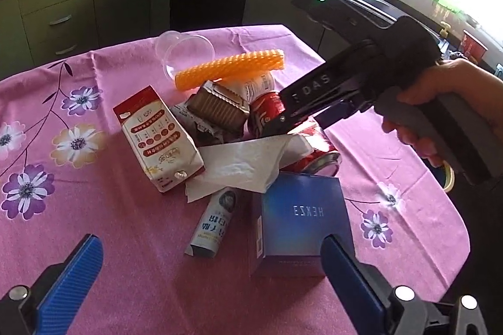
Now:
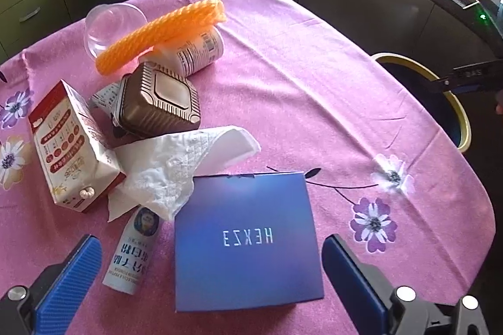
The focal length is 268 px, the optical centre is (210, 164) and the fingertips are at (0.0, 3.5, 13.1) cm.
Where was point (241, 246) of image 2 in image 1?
[306, 216]
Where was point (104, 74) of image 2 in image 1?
[180, 89]
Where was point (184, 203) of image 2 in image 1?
[271, 184]
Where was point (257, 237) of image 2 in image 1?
[314, 212]
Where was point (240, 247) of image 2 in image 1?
[305, 217]
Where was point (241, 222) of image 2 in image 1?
[305, 202]
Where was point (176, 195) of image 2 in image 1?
[264, 179]
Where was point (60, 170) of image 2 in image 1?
[153, 155]
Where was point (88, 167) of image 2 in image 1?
[183, 156]
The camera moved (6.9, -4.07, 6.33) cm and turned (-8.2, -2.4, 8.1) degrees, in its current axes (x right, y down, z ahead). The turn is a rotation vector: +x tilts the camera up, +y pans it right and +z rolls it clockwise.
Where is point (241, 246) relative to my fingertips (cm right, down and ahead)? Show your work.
Match in image 1: (306, 216)
Lens distortion: small
Without the rotation = (306, 216) rotated by (8.2, 2.4, -8.1) degrees = (321, 163)
Disparity in y = 163 - 246 = -83 px
Pixels from centre = 163 - 164 = -1 px
Depth = (focal length · move down - pixels from centre · move ahead) / disparity = (268 · (-4.07) - (-1) · 6.33) / (-83) = (-1090.76 - (-6.33)) / (-83) = -1084.43 / (-83) = 13.1 cm
Right of the camera = (x - centre x) · depth / focal length = (241 - 210) · 13.1 / 268 = 1.5 cm
Down from the camera = (y - centre y) · depth / focal length = (246 - 164) · 13.1 / 268 = 4.0 cm
From the fingertips = (right, down, depth) - fingertips = (1.5, 4.0, 13.1) - (0.0, 3.5, 13.1) = (1.5, 0.5, 0.0) cm
Is that point where the fingertips would close? yes
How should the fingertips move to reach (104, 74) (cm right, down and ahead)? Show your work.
Match in image 1: (180, 89)
Lens distortion: too large to triangulate
Estimated depth ≈ 24.9 cm
Right of the camera ≈ -11.0 cm
Down from the camera ≈ -9.2 cm
From the fingertips = (right, down, depth) - fingertips = (-11.0, -9.2, 24.9) - (0.0, 3.5, 13.1) = (-11.0, -12.7, 11.8) cm
Is that point where the fingertips would close? no
